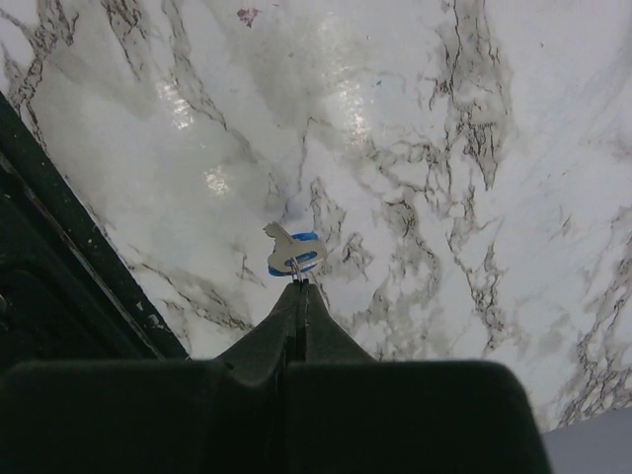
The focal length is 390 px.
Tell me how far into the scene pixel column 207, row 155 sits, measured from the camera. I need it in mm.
about 187 mm
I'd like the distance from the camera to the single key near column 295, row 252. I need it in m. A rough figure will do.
about 0.15 m
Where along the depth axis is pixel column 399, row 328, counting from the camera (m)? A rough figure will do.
about 0.27 m
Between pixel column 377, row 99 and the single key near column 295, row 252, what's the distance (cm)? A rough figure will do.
about 9 cm
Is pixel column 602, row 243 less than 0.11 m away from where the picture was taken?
no
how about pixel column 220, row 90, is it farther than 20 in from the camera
no
